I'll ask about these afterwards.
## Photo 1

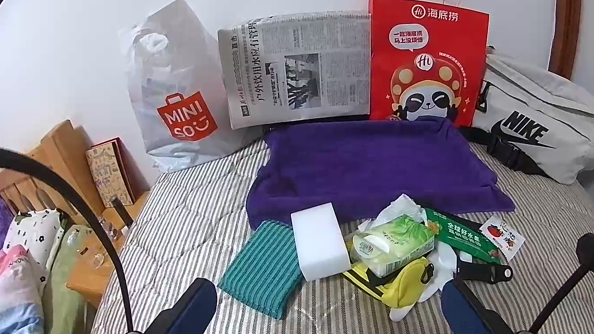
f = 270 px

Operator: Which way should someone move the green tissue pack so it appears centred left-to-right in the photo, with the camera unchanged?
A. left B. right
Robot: A
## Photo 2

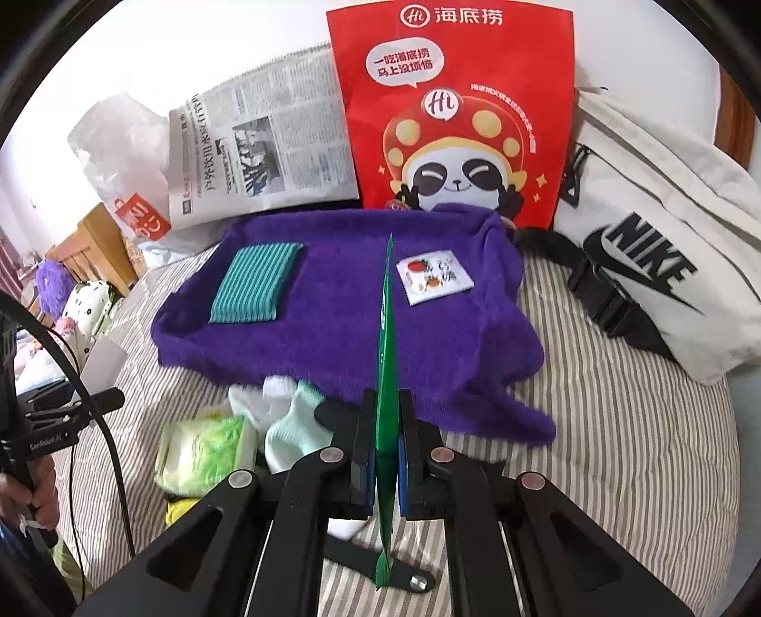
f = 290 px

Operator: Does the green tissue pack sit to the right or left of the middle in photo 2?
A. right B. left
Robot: B
